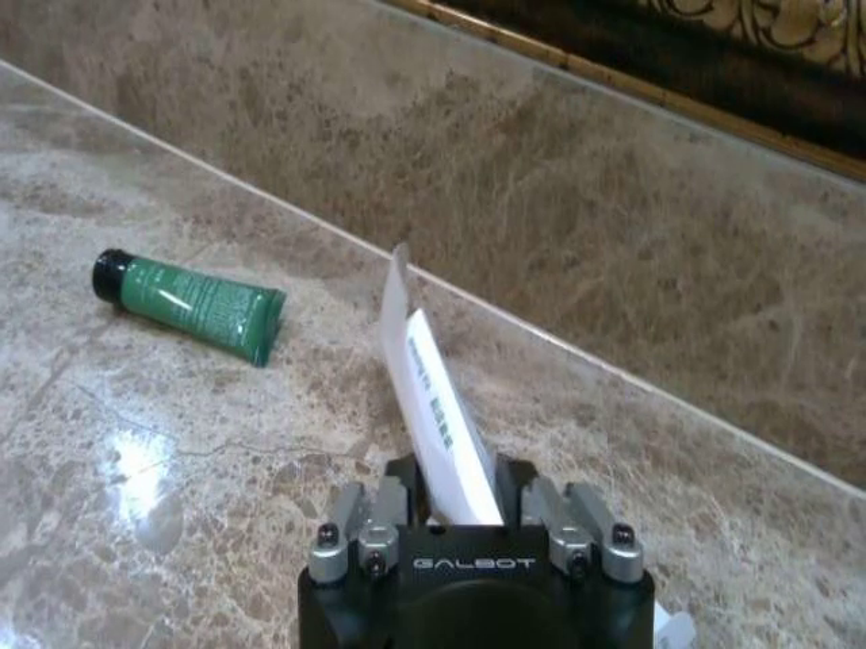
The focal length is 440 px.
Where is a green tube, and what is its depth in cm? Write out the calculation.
Position in the image: (190, 300)
Endpoints: (92, 283), (278, 330)
Size in the image = sqrt((278 - 92)^2 + (330 - 283)^2) = 192 px
Real size ≈ 10.2 cm
Depth = focal length * real size / size in the image = 440 * 10.2 / 192 = 23.4 cm
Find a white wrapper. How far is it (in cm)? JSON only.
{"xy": [430, 406], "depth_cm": 19.1}
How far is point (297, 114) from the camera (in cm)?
30.0
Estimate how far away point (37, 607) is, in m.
0.172
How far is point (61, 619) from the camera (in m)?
0.171
